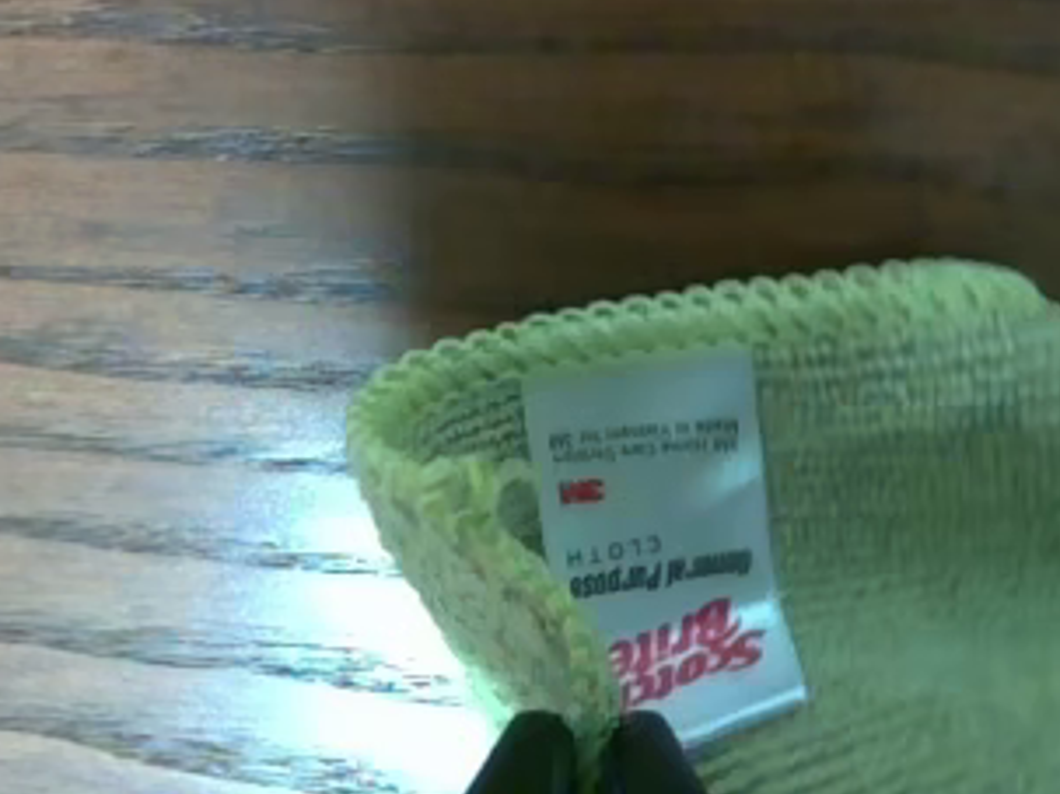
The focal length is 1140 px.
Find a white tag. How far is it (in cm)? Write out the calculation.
Location: (634, 428)
Opposite edges: (633, 360), (694, 744)
Size in the image = sqrt((694 - 633)^2 + (744 - 360)^2) = 389 px
True size: about 3.7 cm
Distance from the camera = focal length * true size / size in the image = 1140 * 3.7 / 389 = 10.8 cm
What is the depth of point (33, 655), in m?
0.12
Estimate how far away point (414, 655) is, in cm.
11.9
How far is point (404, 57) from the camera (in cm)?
10.0
